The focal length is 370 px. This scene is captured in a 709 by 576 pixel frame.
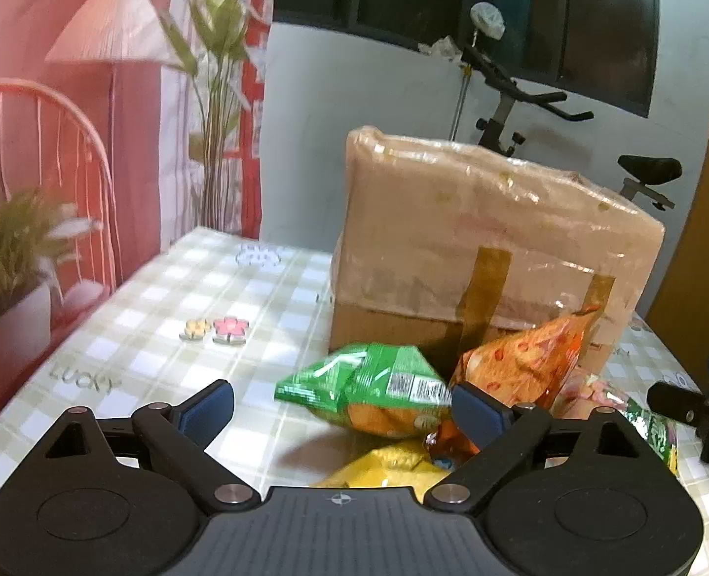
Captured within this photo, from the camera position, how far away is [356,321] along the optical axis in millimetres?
325

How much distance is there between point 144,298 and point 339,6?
1.419 m

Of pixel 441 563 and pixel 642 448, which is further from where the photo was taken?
pixel 642 448

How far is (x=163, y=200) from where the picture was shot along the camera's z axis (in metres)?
0.558

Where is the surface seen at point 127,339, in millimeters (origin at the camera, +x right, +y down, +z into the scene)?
(-257, 57, 359)

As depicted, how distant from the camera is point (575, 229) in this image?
25.6cm

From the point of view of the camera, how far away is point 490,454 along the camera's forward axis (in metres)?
0.071

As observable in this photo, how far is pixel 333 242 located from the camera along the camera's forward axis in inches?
61.22

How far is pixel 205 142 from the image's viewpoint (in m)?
0.636

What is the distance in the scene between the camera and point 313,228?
1.452 metres

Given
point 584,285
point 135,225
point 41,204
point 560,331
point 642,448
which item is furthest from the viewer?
point 135,225

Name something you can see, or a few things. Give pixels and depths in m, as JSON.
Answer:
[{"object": "crinkly snack packets", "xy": [374, 389], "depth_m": 0.249}, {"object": "tall tape-wrapped brown cardboard box", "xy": [487, 241], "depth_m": 0.272}]

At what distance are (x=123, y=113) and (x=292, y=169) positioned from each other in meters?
0.892

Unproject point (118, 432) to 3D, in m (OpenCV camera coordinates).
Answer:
(-0.063, 0.038, 0.079)

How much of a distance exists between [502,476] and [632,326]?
69.5 cm

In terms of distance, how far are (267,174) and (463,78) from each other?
113.1 centimetres

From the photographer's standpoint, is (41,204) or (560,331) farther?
(41,204)

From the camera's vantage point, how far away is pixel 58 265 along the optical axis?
353 mm
